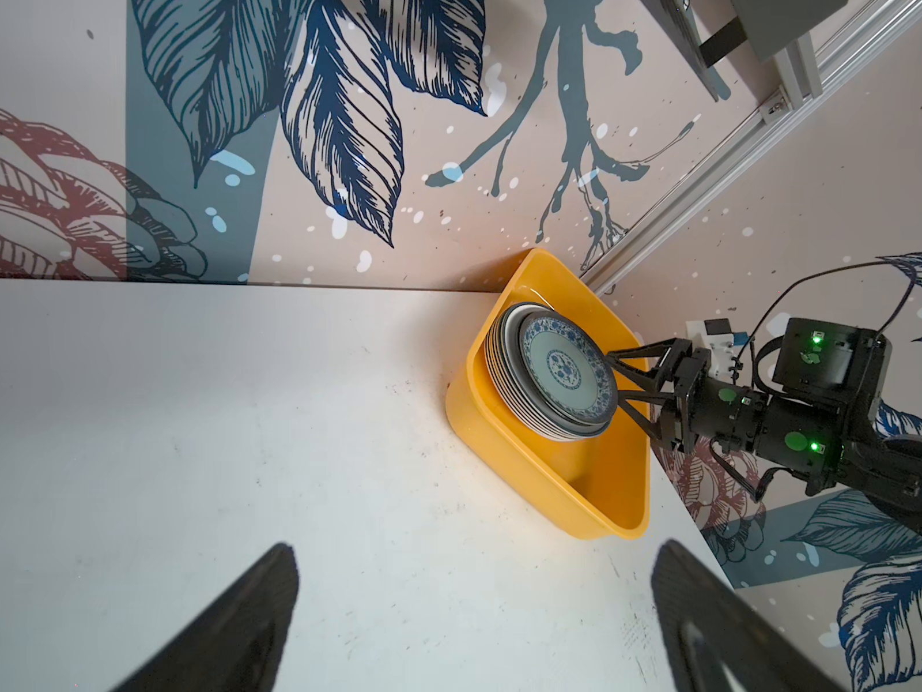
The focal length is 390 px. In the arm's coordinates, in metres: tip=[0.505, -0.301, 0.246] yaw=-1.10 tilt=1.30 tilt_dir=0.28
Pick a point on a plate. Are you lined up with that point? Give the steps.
Plate: pixel (562, 356)
Going straight down, the gripper lands at: (256, 676)
Error right in the picture: about 0.250 m
Error up in the picture: about 0.307 m
Picture right, in the arm's axes = (cos(yaw), sin(yaw)) = (cos(-1.10), sin(-1.10)) = (0.454, -0.891)
Picture up, in the arm's axes = (-sin(yaw), cos(yaw)) = (0.891, 0.454)
Move = error right * picture right + error up * picture up = 0.250 * (0.454, -0.891) + 0.307 * (0.891, 0.454) = (0.387, -0.083) m
New position = tip + move = (0.505, -0.301) + (0.387, -0.083) = (0.892, -0.384) m
Distance to move = sqrt(0.387^2 + (-0.083)^2) = 0.396 m
Lined up (within 0.02 m)? 0.396 >= 0.02, so no
